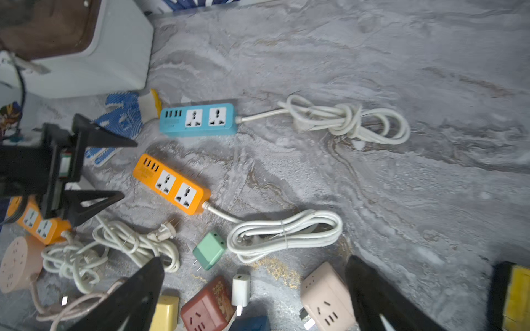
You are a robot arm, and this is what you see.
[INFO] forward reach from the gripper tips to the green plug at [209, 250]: 15.8 cm
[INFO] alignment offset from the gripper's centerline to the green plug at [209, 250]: 8.4 cm left, 17.9 cm down
